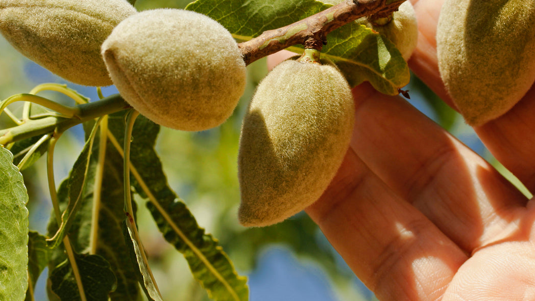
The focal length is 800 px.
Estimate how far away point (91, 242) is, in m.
0.20
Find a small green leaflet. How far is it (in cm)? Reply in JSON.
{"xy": [339, 45], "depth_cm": 18.3}
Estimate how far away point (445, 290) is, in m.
0.20
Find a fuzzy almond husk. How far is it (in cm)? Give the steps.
Location: (292, 139)
Edges: (259, 224), (323, 60)
Apparent size = sqrt((323 - 259)^2 + (224 - 60)^2) = 176 px
True size: about 3.7 cm
Distance from the camera = focal length * true size / apparent size = 800 * 3.7 / 176 = 16.8 cm
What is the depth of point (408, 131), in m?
0.23
